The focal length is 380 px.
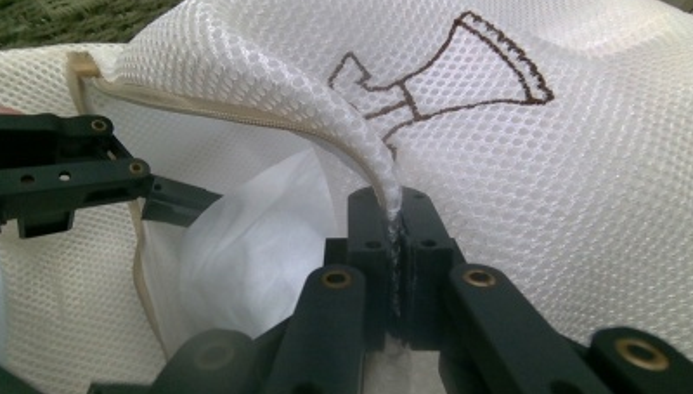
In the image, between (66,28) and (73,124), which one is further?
(66,28)

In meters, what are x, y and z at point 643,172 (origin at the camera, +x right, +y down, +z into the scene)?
(0.092, -0.008, 0.114)

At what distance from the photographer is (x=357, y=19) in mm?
138

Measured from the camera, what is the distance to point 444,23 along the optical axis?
155 millimetres

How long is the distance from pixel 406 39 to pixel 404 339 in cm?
11.4

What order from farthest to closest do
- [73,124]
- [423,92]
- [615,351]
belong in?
[73,124]
[423,92]
[615,351]

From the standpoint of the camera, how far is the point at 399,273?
8.7 centimetres

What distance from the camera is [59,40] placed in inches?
9.85

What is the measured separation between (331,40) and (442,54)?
0.05m

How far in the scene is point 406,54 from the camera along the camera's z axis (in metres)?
0.15

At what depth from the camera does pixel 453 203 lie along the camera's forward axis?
119mm

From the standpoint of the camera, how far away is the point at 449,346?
0.07m

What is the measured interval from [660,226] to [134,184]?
0.19 metres

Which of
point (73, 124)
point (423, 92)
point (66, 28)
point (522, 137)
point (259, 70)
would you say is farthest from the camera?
point (66, 28)

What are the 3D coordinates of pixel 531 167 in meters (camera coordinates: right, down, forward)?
(0.057, -0.009, 0.115)

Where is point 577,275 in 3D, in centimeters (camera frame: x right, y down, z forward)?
(7.0, 2.3, 11.1)

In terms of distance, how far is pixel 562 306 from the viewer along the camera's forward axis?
0.11 m

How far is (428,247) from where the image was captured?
0.255 ft

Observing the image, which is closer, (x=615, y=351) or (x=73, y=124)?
(x=615, y=351)

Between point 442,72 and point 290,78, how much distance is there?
0.240 ft

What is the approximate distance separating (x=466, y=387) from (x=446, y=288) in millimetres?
17

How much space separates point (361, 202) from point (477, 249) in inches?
1.61
